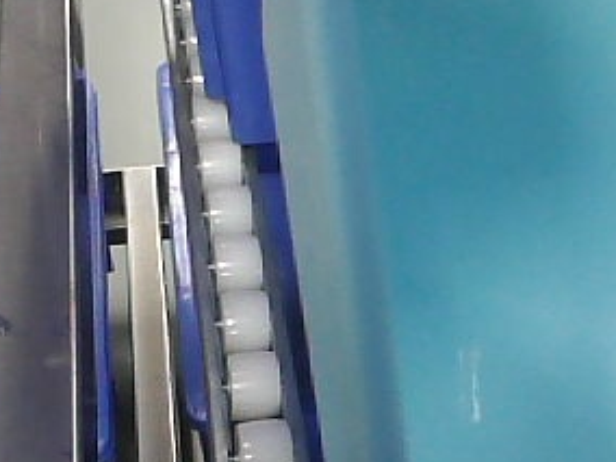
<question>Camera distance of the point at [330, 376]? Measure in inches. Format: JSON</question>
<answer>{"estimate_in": 6.1}</answer>
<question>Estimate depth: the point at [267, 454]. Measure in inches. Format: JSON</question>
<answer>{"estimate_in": 18.4}</answer>
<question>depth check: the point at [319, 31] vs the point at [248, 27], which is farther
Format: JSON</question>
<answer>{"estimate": "point at [248, 27]"}</answer>
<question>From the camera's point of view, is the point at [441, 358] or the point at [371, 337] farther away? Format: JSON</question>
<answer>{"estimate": "point at [441, 358]"}</answer>
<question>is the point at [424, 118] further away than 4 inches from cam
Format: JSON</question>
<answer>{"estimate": true}</answer>
